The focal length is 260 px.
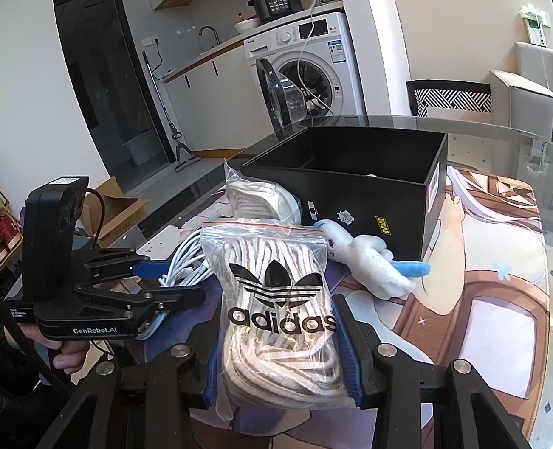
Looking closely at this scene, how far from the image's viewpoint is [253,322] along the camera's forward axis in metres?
0.092

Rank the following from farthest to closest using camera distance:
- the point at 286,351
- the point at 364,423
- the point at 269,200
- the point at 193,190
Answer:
the point at 193,190 → the point at 269,200 → the point at 364,423 → the point at 286,351

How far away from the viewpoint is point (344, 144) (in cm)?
29.1

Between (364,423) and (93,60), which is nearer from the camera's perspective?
(364,423)

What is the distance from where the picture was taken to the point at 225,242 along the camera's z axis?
0.137 metres

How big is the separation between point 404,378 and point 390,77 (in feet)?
4.235

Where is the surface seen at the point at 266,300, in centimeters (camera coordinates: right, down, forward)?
(-0.4, 3.1, 10.2)

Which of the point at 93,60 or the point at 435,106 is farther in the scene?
the point at 93,60

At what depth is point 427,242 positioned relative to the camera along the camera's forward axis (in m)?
0.185

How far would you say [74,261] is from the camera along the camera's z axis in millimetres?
189

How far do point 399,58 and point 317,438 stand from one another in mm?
1555

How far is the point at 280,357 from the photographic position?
8.1 cm

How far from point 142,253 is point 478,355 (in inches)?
14.88

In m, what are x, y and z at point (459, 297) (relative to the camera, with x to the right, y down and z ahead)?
(0.131, 0.050, 0.147)

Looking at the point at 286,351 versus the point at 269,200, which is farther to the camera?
the point at 269,200

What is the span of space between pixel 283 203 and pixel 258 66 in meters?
1.143

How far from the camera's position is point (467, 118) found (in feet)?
3.802

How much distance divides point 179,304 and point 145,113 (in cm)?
306.3

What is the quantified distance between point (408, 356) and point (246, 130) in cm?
190.9

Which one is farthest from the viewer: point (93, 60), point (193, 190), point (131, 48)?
point (93, 60)

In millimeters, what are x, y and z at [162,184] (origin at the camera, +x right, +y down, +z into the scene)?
(-989, -351, 2085)

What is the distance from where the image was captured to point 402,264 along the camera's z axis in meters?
0.156

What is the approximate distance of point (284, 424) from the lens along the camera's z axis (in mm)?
116
